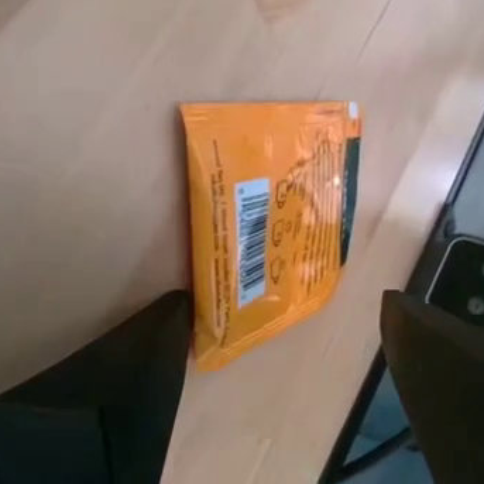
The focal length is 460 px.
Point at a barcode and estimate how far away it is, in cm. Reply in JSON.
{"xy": [251, 189], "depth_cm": 10.2}
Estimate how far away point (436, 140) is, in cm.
17.8
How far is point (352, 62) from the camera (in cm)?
12.3
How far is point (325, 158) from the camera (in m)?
0.121
